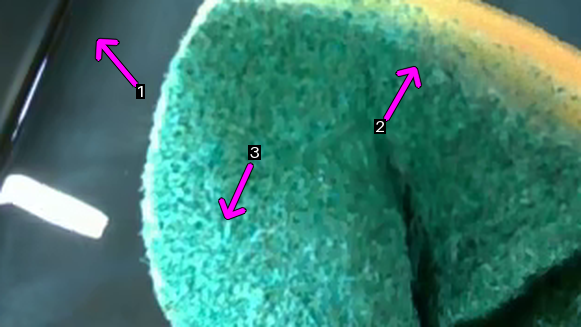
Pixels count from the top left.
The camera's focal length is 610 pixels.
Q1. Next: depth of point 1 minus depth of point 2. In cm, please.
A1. Around 11.7 cm

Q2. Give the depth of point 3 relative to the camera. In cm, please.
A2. Around 6.9 cm

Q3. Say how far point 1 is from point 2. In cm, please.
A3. Around 13.6 cm

